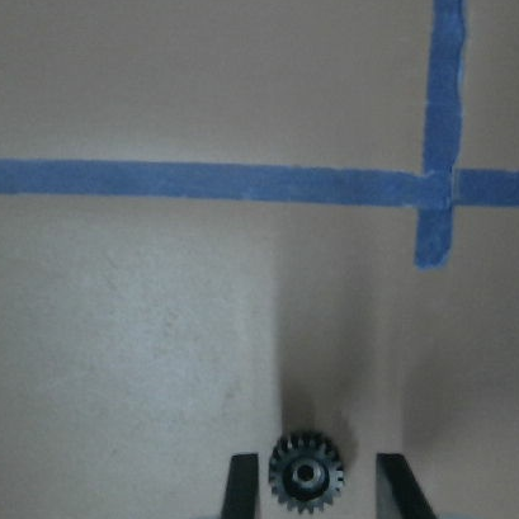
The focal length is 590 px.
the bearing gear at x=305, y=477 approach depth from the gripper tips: 13 mm
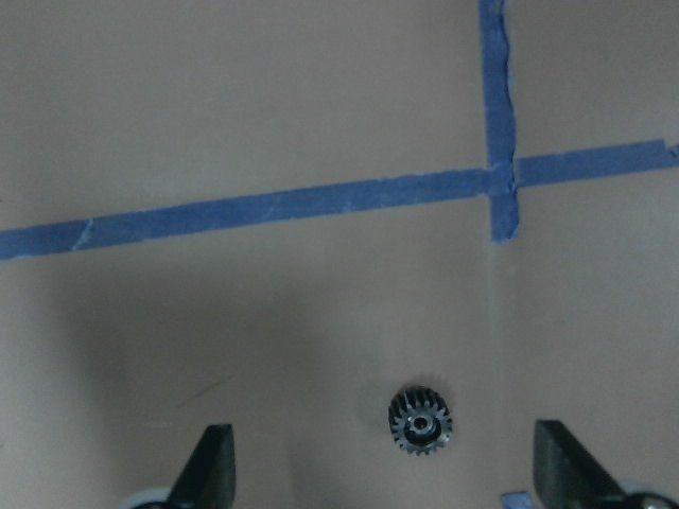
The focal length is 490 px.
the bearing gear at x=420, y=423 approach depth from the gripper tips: 17 mm
